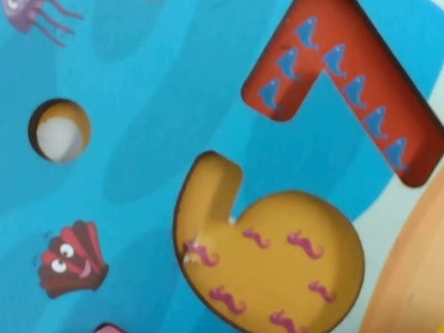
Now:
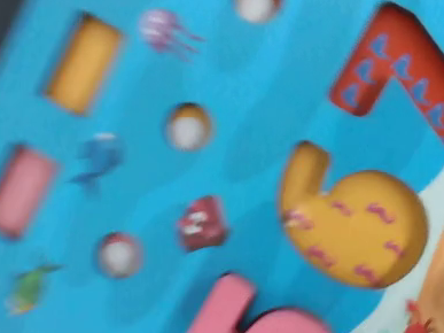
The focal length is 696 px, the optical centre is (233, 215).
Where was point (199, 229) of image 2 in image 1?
[68, 266]
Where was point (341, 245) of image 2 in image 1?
[255, 288]
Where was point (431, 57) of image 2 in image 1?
[370, 49]
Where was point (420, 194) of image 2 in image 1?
[355, 222]
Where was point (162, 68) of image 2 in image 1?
[25, 53]
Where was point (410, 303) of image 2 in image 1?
out of view
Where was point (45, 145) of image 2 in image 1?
out of view
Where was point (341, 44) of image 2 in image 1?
[257, 29]
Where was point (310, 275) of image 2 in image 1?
[213, 327]
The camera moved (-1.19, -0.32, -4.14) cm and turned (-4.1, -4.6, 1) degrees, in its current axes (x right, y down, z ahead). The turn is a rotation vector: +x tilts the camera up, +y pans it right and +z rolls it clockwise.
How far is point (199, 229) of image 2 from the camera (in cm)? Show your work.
Match in image 1: (68, 266)
Lens distortion: small
Without the rotation = (68, 266) rotated by (4.1, 4.6, -1) degrees = (127, 218)
Disparity in x = 127 - 199 = -72 px
Pixels from centre = 127 - 233 = -106 px
Depth = (focal length × move right - pixels from centre × move ahead) / disparity = (696 × (-1.19) - (-106) × (-4.14)) / (-72) = (-828.24 - 438.84) / (-72) = -1267.08 / (-72) = 17.6 cm
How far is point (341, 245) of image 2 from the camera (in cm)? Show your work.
Match in image 1: (255, 288)
Lens distortion: small
Without the rotation = (255, 288) rotated by (4.1, 4.6, -1) degrees = (312, 237)
Disparity in x = 312 - 341 = -29 px
Pixels from centre = 312 - 233 = 79 px
Depth = (focal length × move right - pixels from centre × move ahead) / disparity = (696 × (-1.19) - 79 × (-4.14)) / (-29) = (-828.24 - (-327.06)) / (-29) = -501.18 / (-29) = 17.3 cm
